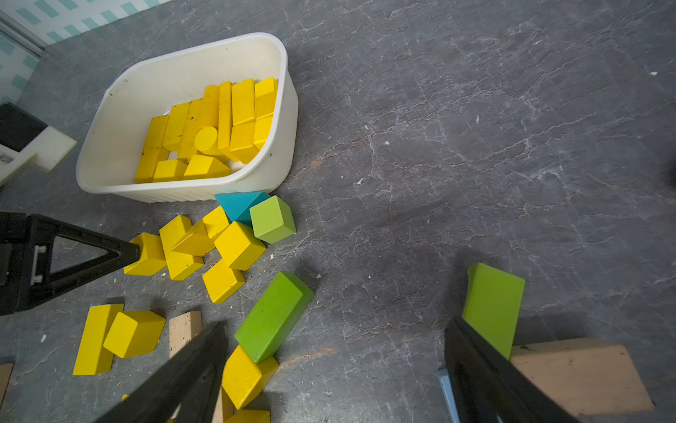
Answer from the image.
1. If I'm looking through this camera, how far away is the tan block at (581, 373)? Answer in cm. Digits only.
13.5
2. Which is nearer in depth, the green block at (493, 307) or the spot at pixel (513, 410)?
spot at pixel (513, 410)
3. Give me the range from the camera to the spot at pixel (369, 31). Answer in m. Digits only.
0.306
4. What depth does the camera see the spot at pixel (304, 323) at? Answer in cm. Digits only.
21.1
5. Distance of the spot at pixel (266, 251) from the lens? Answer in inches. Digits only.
9.5
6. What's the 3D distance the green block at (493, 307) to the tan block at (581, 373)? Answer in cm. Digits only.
4.9
